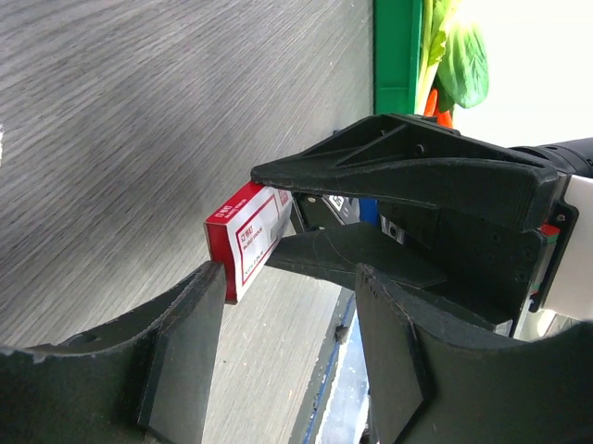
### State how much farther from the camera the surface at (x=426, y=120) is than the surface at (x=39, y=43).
about 7.8cm

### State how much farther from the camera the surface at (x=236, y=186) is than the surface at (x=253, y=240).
about 5.9cm

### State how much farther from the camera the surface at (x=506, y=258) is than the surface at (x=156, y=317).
about 6.2cm

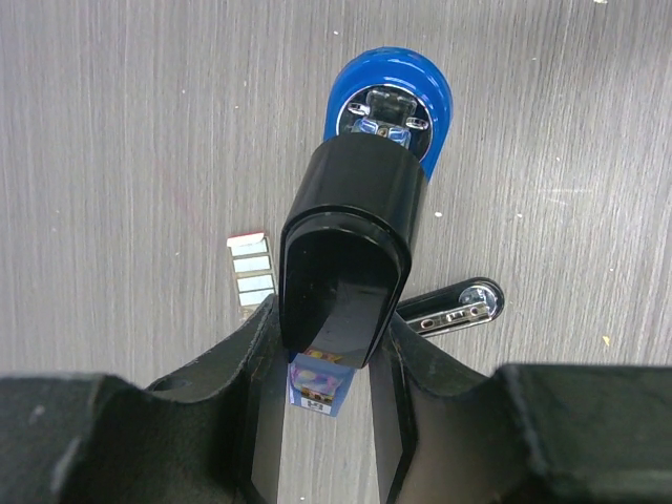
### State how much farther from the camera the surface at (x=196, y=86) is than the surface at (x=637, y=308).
about 7.4cm

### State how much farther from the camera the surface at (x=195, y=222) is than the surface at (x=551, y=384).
about 36.4cm

